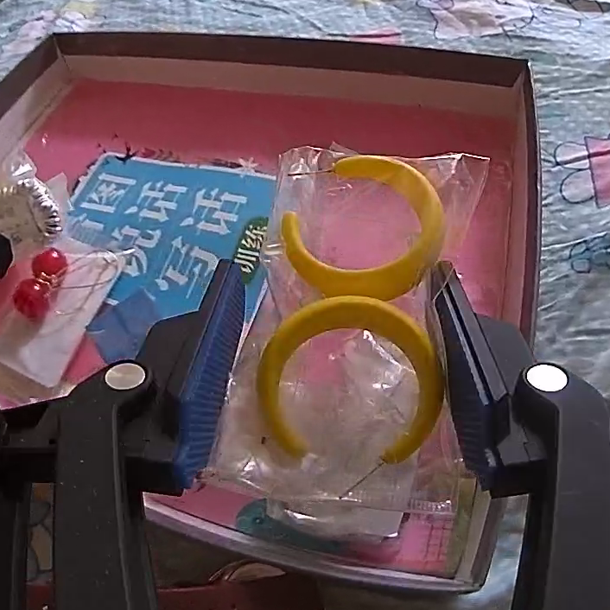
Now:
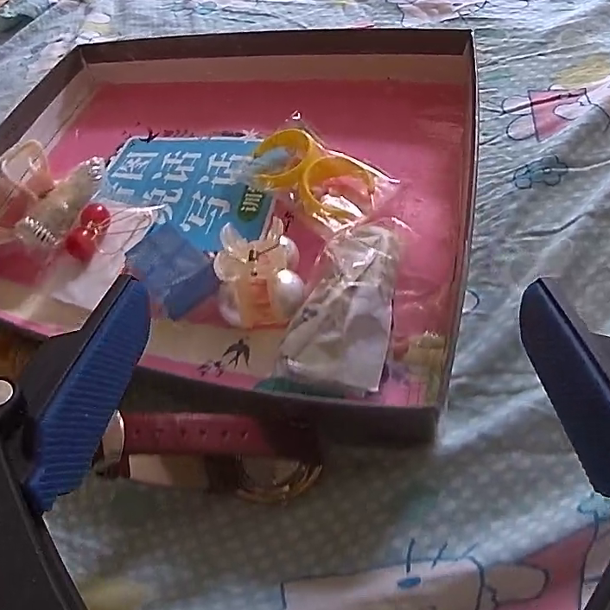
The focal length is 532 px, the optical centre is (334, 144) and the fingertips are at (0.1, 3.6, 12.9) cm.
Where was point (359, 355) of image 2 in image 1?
[377, 502]
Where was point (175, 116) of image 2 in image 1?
[161, 130]
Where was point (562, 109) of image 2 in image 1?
out of view
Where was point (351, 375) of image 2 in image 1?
[366, 527]
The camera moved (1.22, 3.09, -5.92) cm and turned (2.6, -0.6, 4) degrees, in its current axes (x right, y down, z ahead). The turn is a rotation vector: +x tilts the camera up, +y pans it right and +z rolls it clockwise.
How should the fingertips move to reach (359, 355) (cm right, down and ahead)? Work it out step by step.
In image 1: (377, 502)
Lens distortion: too large to triangulate
Depth by eye ≈ 18.1 cm
Right of the camera ≈ 0.9 cm
Down from the camera ≈ 7.6 cm
From the fingertips = (right, down, depth) − fingertips = (0.9, 7.6, 18.1) − (0.1, 3.6, 12.9) = (0.8, 4.0, 5.2) cm
Between the fingers? no
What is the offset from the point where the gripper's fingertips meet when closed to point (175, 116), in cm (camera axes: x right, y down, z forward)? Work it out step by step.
In image 1: (161, 130)
Lens distortion: small
With the camera's turn undone = (161, 130) rotated by (-2.6, 0.6, -4) degrees = (167, 166)
Parallax in y = 166 − 116 = 50 px
Pixels from centre = 166 − 144 = 22 px
Depth = (focal length × move down − pixels from centre × move ahead) ÷ parallax = (532 × 3.09 − 22 × (-5.92)) ÷ 50 = (1643.88 − (-130.24)) ÷ 50 = 1774.12 ÷ 50 = 35.5 cm
Right of the camera ≈ -11.0 cm
Down from the camera ≈ -2.0 cm
From the fingertips = (right, down, depth) − fingertips = (-11.0, -2.0, 35.5) − (0.1, 3.6, 12.9) = (-11.1, -5.6, 22.6) cm
Between the fingers? no
